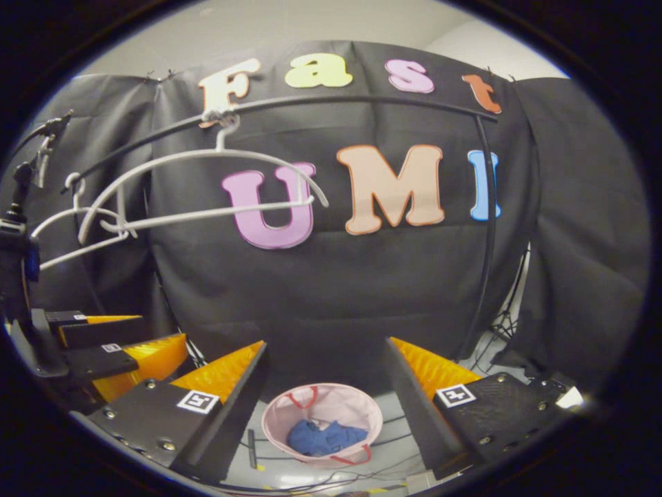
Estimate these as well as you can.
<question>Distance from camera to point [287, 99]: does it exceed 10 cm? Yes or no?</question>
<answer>Yes</answer>
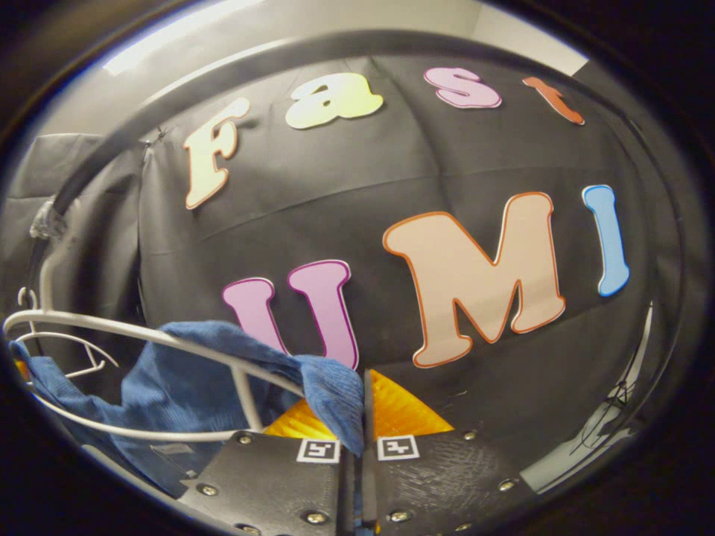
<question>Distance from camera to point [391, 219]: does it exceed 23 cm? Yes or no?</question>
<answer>Yes</answer>
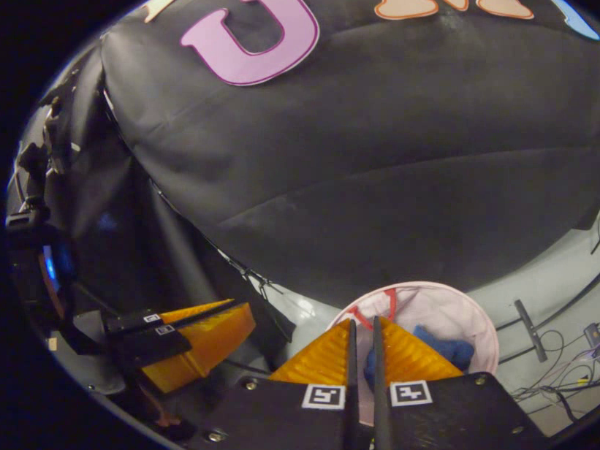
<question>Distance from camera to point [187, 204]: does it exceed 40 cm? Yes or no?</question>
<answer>Yes</answer>
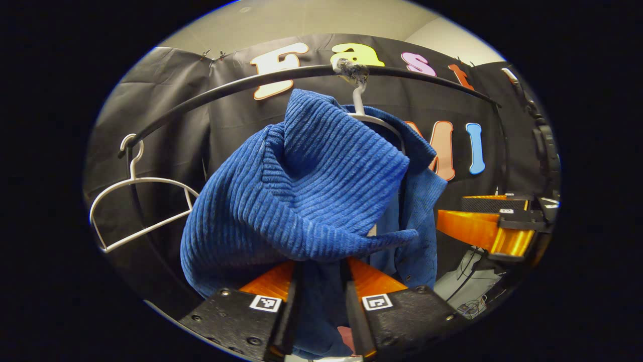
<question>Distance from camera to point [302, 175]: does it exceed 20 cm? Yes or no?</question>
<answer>No</answer>
